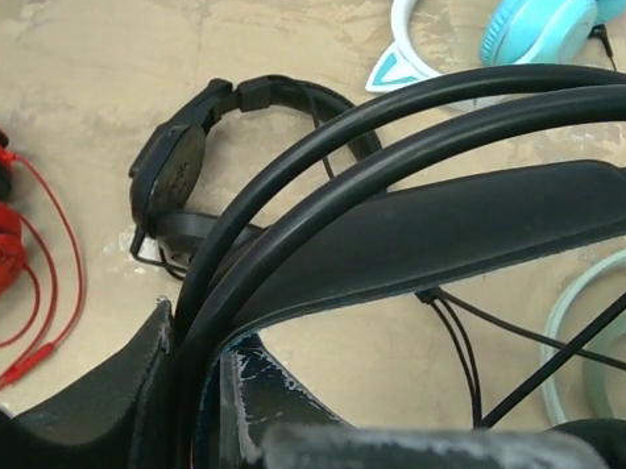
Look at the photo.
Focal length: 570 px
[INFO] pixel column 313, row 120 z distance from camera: 46.5 cm
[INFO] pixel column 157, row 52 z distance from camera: 49.7 cm
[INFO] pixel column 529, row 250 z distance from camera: 11.2 cm
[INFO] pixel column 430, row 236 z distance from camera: 11.2 cm
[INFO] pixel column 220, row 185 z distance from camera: 45.4 cm
